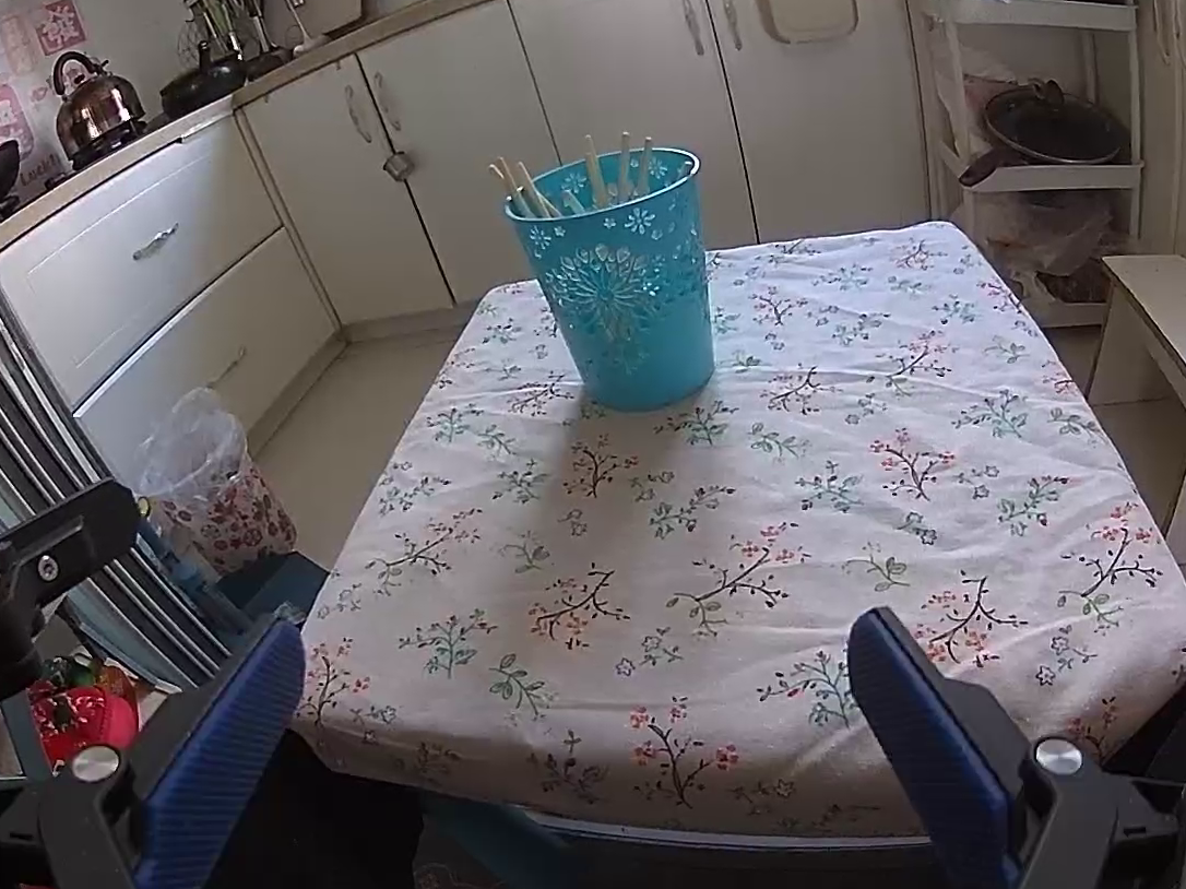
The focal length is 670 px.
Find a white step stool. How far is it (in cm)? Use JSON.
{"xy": [1145, 330], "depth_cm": 65.3}
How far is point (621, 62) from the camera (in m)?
1.148
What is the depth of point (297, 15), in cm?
152.4
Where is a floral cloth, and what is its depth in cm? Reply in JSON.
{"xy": [574, 606], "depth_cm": 35.6}
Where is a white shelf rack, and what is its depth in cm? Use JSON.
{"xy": [945, 10], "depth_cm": 72.5}
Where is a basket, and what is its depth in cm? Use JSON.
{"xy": [623, 271], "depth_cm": 40.7}
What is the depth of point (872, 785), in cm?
23.7
